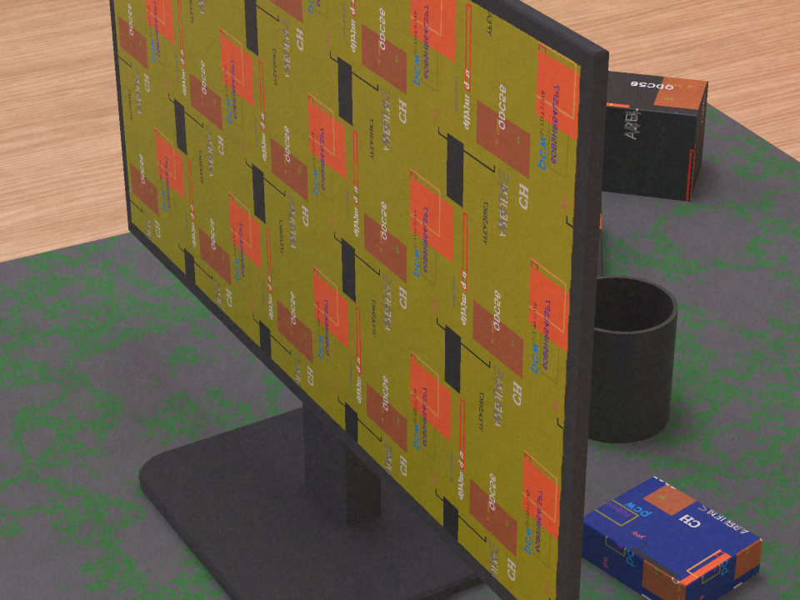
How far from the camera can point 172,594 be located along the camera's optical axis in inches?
46.96

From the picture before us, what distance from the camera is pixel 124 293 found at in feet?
4.947

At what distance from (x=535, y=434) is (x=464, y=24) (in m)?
0.205

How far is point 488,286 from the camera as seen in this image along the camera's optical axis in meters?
0.971

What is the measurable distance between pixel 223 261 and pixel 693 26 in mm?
2492

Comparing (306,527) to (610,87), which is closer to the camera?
(306,527)

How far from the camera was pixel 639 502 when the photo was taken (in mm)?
1227

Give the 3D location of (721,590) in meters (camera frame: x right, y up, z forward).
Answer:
(0.195, -0.176, 1.185)

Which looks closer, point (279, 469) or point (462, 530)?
point (462, 530)

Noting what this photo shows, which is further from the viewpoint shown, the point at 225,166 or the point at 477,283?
the point at 225,166

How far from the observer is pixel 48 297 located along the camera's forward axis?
4.934ft

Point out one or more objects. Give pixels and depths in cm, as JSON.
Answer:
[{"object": "mug", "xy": [632, 359], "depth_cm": 129.7}, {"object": "box", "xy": [669, 544], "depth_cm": 118.9}]

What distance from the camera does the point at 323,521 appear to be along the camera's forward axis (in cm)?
124.0

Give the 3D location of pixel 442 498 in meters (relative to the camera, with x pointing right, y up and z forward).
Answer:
(0.023, -0.110, 1.081)

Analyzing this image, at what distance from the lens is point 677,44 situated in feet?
11.642

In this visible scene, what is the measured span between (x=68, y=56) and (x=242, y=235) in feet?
7.769

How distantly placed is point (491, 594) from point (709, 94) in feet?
7.489

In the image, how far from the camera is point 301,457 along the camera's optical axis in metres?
1.300
